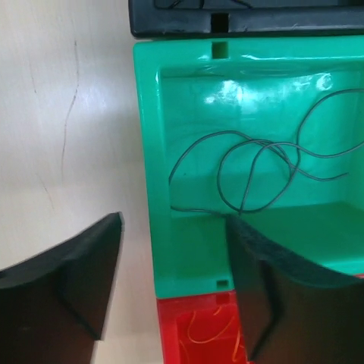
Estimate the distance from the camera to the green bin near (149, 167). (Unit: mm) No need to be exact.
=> The green bin near (149, 167) sits about 130 mm away.
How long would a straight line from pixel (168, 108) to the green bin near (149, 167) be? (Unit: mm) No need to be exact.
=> That's roughly 75 mm.
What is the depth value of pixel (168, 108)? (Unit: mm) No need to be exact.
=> The camera is 192 mm from pixel (168, 108).
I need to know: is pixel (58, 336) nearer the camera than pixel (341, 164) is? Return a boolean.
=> true
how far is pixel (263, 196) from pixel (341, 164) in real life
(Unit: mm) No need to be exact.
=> That's roughly 62 mm.
